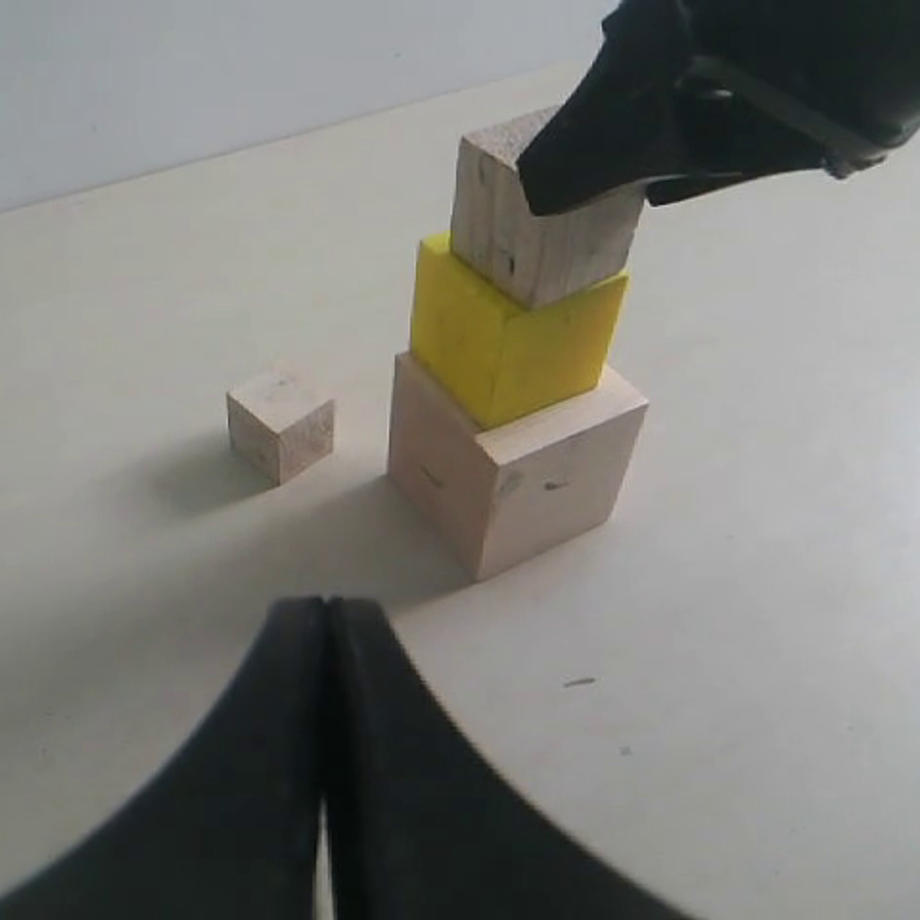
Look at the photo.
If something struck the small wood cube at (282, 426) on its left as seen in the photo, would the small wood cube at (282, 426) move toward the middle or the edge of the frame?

The middle.

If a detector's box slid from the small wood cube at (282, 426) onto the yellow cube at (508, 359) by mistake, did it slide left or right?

Right.

